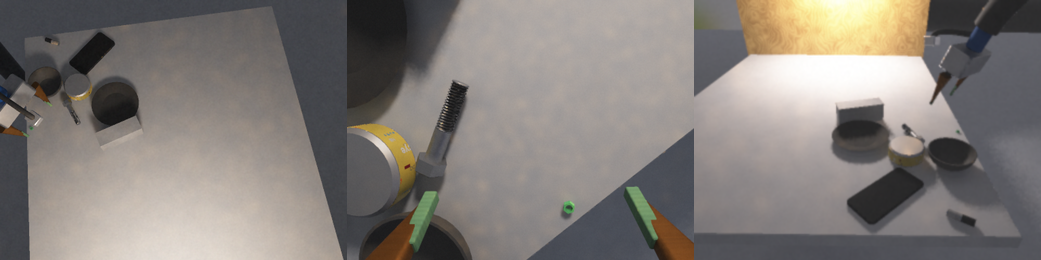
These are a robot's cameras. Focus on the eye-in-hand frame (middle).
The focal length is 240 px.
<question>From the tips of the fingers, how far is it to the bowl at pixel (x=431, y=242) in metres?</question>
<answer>0.173 m</answer>
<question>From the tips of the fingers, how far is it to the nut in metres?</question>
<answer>0.109 m</answer>
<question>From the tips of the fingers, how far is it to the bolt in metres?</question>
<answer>0.113 m</answer>
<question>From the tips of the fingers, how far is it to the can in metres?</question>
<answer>0.150 m</answer>
